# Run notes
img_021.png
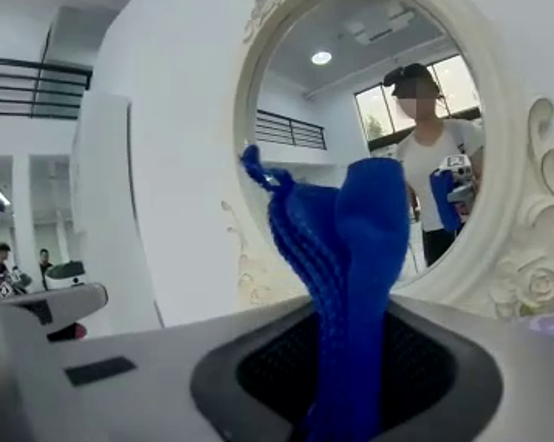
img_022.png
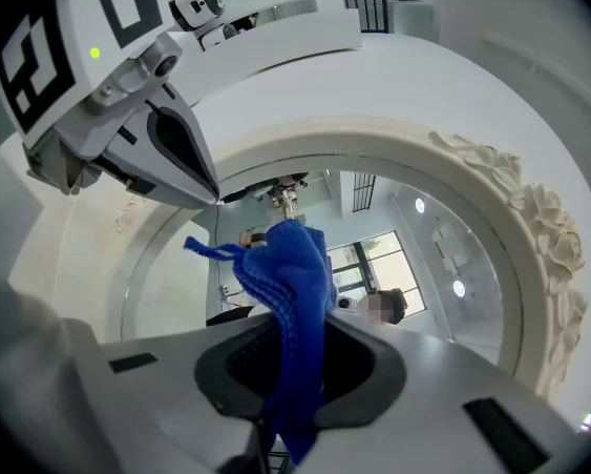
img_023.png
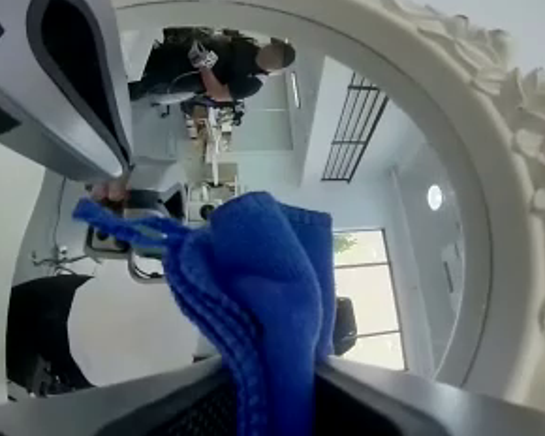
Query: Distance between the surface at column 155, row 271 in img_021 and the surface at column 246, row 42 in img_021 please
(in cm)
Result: ~100.5 cm
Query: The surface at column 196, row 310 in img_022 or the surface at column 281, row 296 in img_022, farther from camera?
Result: the surface at column 196, row 310 in img_022
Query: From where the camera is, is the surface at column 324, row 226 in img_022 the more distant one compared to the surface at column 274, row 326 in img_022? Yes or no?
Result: yes
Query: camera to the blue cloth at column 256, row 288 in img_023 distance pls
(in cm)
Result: ~9.5 cm
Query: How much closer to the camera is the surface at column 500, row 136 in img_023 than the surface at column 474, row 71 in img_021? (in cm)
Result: 3.5 cm
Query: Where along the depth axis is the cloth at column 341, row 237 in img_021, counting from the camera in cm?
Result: ~9.2 cm
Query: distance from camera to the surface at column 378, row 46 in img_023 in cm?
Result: ~20.0 cm
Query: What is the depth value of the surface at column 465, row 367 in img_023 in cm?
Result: ~11.5 cm
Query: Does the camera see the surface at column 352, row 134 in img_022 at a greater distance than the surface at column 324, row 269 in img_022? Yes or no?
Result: yes
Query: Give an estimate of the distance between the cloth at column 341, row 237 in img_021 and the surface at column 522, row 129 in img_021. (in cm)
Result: ~26.4 cm
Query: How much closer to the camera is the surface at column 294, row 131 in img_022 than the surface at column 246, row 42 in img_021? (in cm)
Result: 24.2 cm
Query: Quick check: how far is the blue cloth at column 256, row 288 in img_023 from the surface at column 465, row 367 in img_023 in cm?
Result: ~11.4 cm
